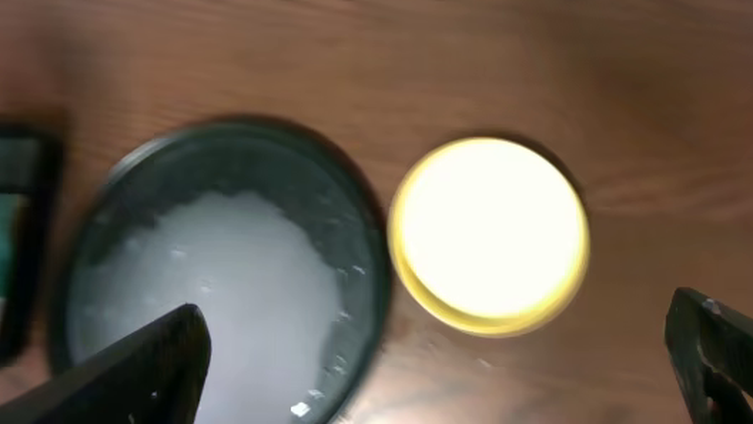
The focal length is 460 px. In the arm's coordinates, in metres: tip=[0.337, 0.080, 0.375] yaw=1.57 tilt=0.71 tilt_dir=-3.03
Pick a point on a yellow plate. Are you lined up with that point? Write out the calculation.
Yellow plate: pixel (487, 233)
Spot straight below the gripper: (462, 303)
Offset right in the image ≈ 0.027 m
Offset up in the image ≈ 0.069 m
Image right, in the arm's axes = (cos(yaw), sin(yaw)) = (cos(1.57), sin(1.57)) = (0.001, 1.000)
Image up, in the arm's axes = (-sin(yaw), cos(yaw)) = (-1.000, 0.001)
Move = offset right × image right + offset up × image up = 0.027 × (0.001, 1.000) + 0.069 × (-1.000, 0.001) = (-0.069, 0.027) m
Goal = tip + move = (0.337, 0.080) + (-0.069, 0.027) = (0.268, 0.107) m
Distance to move = √((-0.069)² + 0.027²) = 0.074 m
Lined up (within 0.02 m)? 0.074 ≥ 0.02, so no
